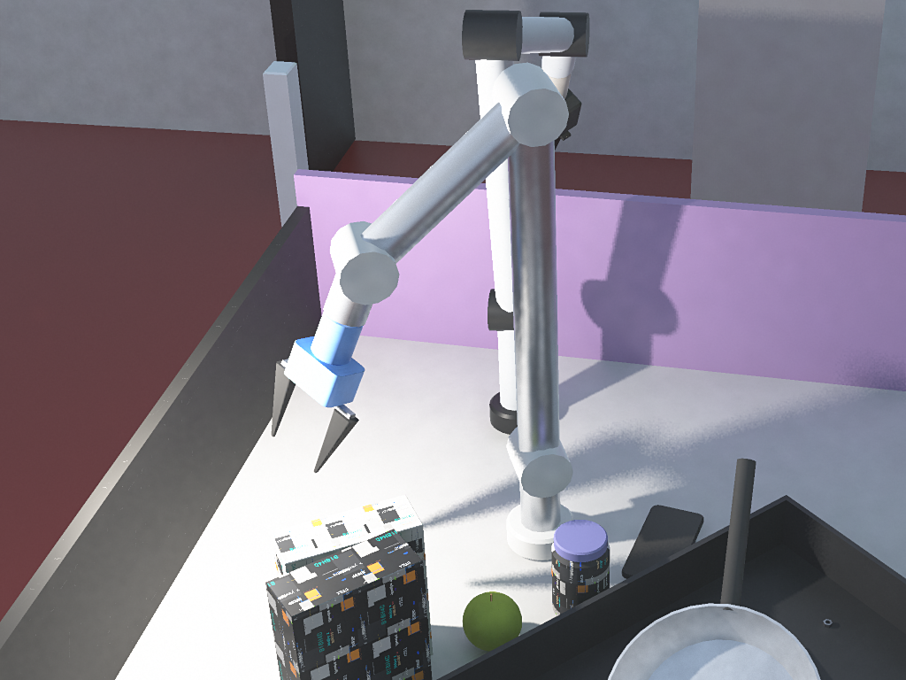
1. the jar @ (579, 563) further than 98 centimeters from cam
Yes.
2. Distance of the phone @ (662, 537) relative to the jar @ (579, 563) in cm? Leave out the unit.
21
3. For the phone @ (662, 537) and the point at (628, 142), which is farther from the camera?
point at (628, 142)
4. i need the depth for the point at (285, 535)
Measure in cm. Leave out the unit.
170
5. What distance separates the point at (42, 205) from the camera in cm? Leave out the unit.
436
